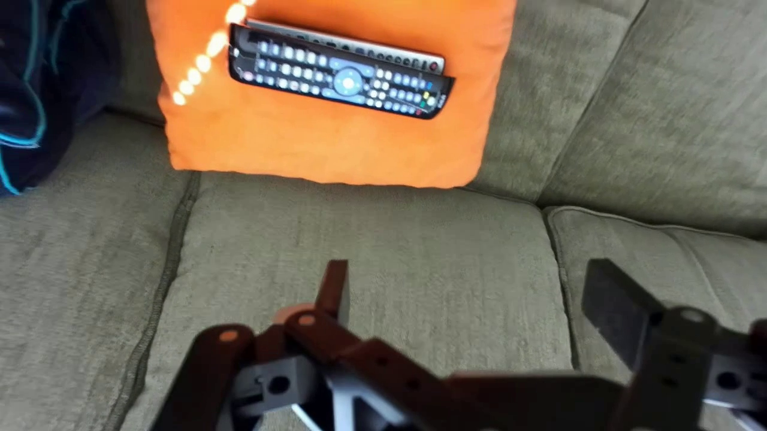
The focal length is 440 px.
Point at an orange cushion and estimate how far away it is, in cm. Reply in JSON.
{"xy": [335, 149], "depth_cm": 47.9}
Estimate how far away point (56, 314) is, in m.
0.446
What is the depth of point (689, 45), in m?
0.651
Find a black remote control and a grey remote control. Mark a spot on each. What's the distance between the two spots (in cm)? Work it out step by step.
Black remote control: pixel (341, 74), depth: about 38.9 cm
Grey remote control: pixel (398, 58), depth: about 41.6 cm
Gap across the image: about 5.7 cm
Depth gap = 41.6 - 38.9 = 2.7 cm
Total distance = sqrt(gap across the image^2 + depth gap^2) = sqrt(5.7^2 + 2.7^2) = 6.3 cm
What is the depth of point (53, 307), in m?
0.448
